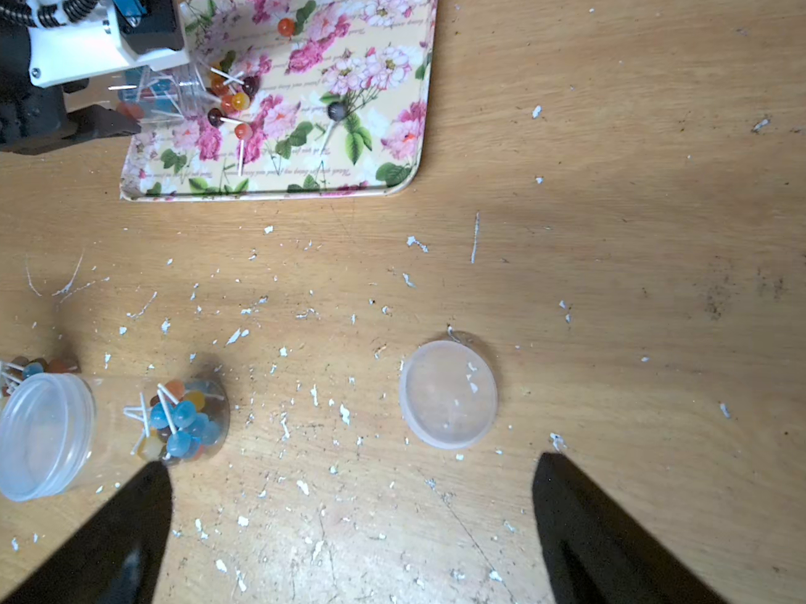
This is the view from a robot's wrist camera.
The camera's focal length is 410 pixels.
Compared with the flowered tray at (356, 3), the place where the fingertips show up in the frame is lower.
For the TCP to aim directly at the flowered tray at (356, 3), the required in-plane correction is 0 inches right and 4 inches up.
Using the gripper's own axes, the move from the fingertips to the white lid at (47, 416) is 6 inches left, 3 inches down and 3 inches forward.
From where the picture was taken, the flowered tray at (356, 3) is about 14 inches away.
